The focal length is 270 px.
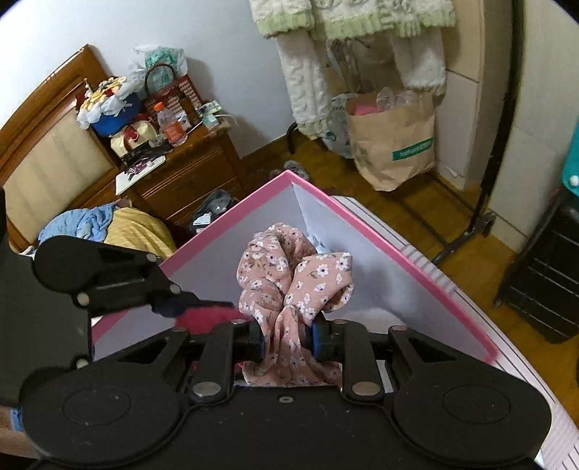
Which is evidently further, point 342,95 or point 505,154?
point 342,95

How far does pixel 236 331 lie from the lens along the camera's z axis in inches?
3.88

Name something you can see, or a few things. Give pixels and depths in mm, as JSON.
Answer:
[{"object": "peach floral scrunchie", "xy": [290, 275], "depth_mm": 129}]

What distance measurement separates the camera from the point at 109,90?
2.187 feet

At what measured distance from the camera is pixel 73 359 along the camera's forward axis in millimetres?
92

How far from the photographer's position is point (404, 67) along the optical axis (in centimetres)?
69.9

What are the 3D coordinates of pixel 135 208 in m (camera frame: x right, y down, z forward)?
(-0.563, -0.160, 0.896)

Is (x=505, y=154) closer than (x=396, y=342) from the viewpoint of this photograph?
No

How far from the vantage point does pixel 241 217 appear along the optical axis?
8.61 inches

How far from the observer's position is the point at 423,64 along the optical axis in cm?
65.1

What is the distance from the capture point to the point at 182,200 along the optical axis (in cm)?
95.5

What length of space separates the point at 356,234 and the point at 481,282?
2.961 feet

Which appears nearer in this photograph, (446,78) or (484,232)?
(446,78)

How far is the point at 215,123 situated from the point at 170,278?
78.7cm

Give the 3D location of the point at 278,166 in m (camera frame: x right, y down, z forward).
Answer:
(-0.037, -0.453, 1.389)

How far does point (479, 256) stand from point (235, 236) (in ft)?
3.25

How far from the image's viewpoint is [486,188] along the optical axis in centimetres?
56.3

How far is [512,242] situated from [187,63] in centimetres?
150.2
